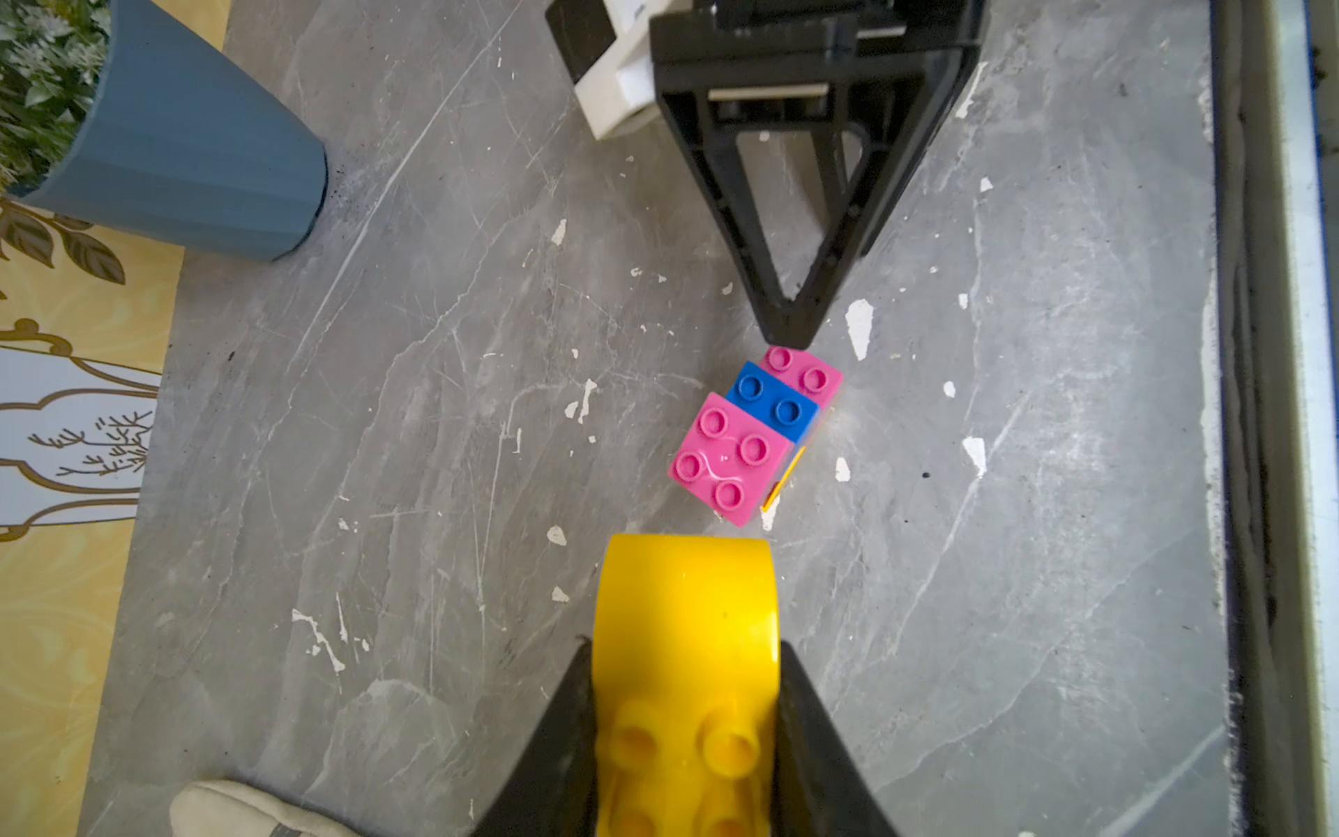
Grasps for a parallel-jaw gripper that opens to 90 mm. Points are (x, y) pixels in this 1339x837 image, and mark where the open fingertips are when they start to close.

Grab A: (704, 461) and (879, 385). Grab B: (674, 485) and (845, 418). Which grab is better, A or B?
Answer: B

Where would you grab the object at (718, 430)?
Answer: [[697, 405], [812, 487]]

